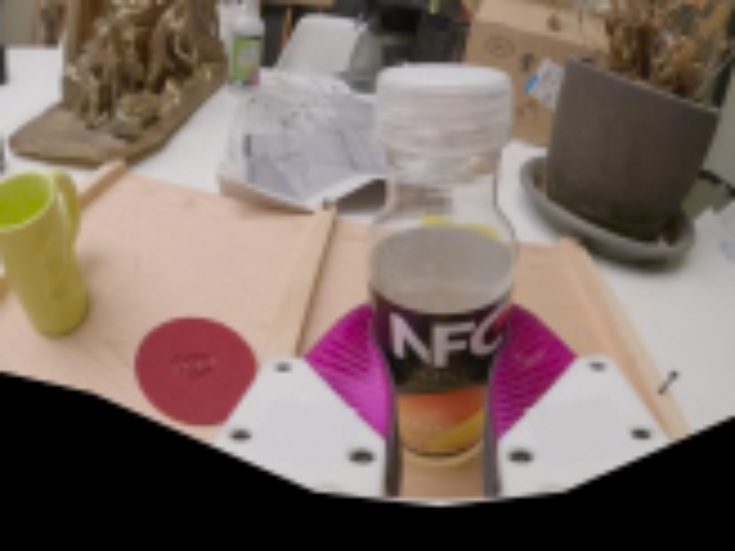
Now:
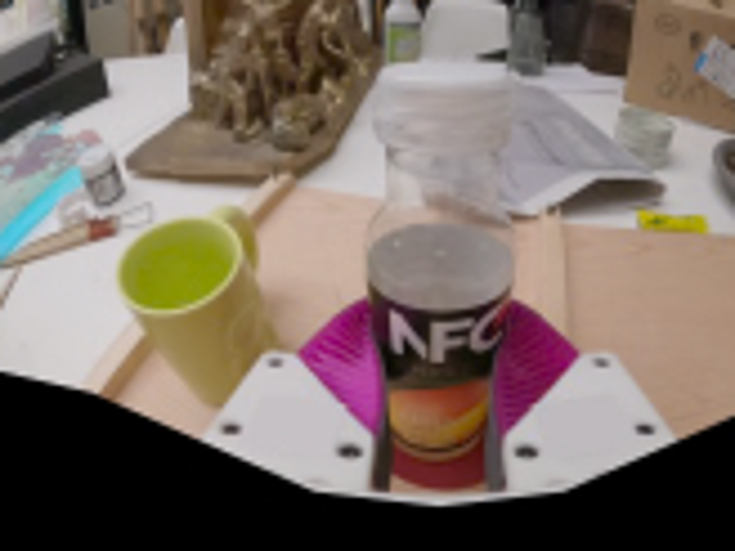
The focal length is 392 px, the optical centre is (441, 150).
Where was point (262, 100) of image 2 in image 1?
[110, 94]
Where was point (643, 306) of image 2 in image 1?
hidden
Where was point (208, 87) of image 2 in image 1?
[74, 79]
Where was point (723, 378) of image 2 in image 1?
hidden
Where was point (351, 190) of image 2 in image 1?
[168, 179]
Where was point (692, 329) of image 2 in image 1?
hidden
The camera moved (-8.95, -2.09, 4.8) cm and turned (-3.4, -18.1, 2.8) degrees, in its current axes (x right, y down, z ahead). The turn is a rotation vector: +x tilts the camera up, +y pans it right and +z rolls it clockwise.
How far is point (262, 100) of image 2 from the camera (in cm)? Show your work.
Match in image 1: (110, 94)
Lens distortion: too large to triangulate
Depth by eye ≈ 44.7 cm
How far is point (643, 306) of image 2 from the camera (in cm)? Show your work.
Match in image 1: hidden, so can't triangulate
Depth by eye ≈ 26.1 cm
